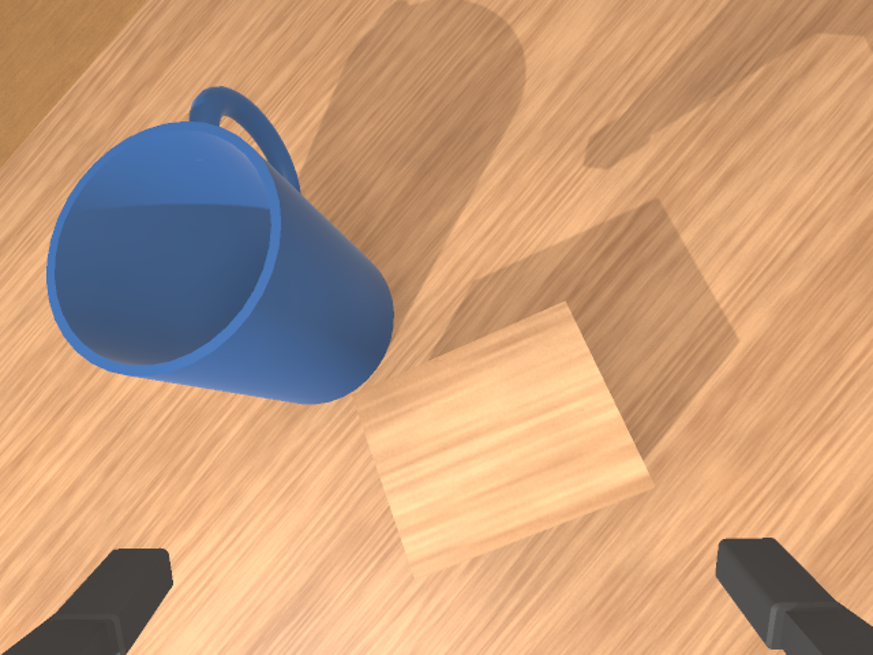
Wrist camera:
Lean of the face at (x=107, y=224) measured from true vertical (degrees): 0 degrees
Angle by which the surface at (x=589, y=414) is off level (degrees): 0 degrees
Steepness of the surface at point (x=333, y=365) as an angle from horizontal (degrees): 90 degrees
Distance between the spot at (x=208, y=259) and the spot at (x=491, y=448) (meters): 0.143 metres
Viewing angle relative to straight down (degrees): 18 degrees
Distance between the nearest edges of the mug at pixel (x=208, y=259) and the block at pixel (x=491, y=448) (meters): 0.020 metres
